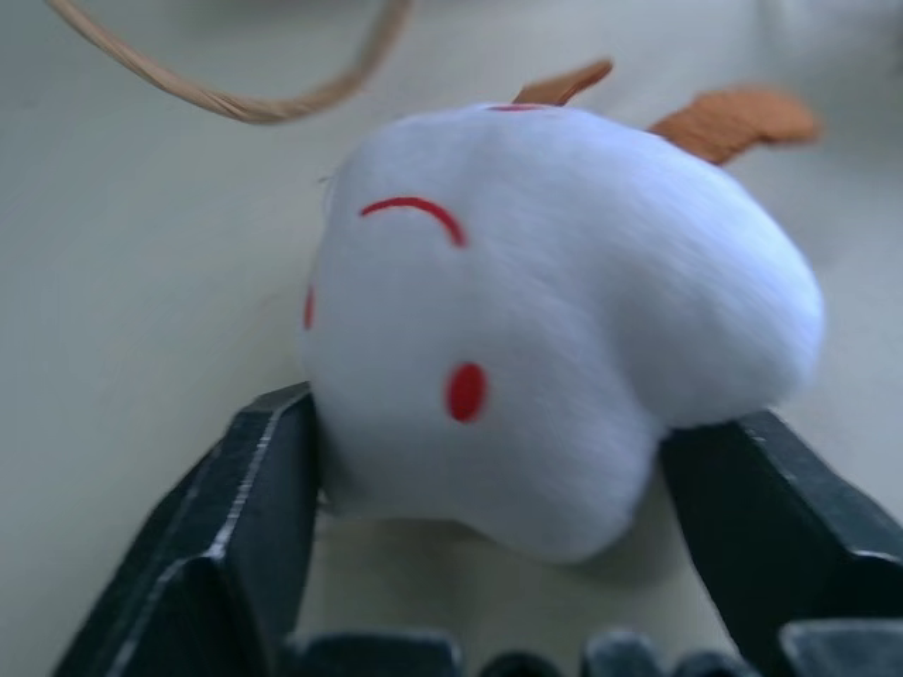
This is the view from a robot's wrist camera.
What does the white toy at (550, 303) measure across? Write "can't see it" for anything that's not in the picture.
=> Approximately 7.1 cm
